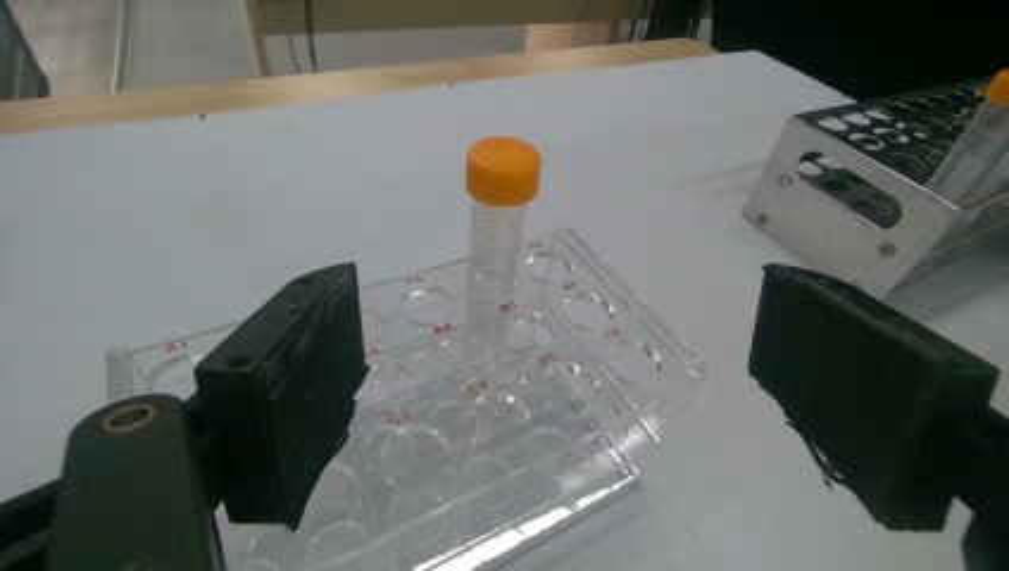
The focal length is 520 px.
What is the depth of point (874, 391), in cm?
7.2
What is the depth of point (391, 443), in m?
0.136
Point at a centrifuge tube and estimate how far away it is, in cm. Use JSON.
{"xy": [503, 160], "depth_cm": 14.2}
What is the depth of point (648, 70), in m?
0.532
